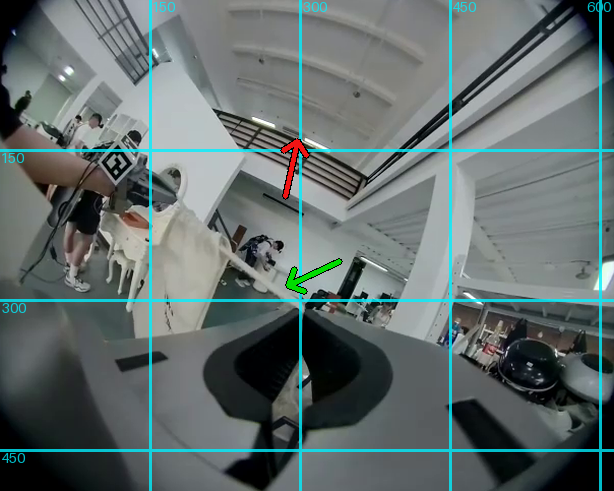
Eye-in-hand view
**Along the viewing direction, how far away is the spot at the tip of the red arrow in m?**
3.24

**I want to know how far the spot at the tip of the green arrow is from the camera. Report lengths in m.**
4.15

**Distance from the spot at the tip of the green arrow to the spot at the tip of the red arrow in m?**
3.69

